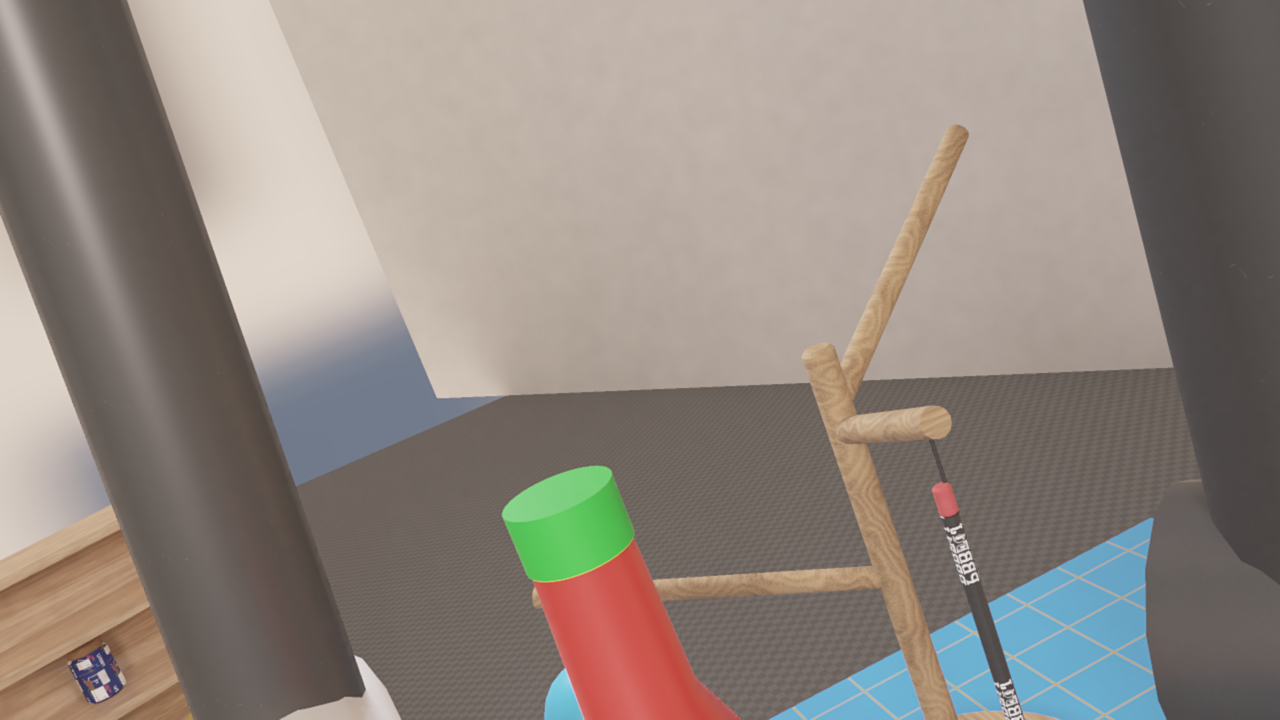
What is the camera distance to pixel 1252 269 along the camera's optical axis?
0.918 ft

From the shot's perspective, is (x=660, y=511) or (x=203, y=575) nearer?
(x=203, y=575)

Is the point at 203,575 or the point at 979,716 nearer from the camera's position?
the point at 203,575

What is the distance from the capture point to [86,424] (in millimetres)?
379

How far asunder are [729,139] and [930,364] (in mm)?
906

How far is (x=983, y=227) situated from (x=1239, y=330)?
2786 millimetres

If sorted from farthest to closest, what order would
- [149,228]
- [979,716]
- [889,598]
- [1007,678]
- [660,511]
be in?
[660,511]
[979,716]
[889,598]
[1007,678]
[149,228]

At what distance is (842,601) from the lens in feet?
7.340

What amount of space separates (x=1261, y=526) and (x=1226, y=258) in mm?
76

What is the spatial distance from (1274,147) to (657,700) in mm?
201

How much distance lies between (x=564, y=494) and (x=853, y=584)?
0.272m

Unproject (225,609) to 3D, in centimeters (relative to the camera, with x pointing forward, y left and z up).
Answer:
(38.6, 14.1, -8.5)

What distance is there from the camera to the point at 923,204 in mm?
558

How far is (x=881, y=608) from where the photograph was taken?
7.084 feet

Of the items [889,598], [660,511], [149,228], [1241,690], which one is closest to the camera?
[1241,690]

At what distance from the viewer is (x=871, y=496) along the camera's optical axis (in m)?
0.507

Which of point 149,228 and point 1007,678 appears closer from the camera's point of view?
point 149,228

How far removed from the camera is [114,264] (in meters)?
0.364

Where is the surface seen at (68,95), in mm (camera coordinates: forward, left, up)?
(355, 179, 83)

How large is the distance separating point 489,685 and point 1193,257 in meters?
2.312

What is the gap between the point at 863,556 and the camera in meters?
2.385

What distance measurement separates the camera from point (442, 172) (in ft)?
15.265

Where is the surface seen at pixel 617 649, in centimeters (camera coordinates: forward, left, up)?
(28.5, 0.6, -7.3)
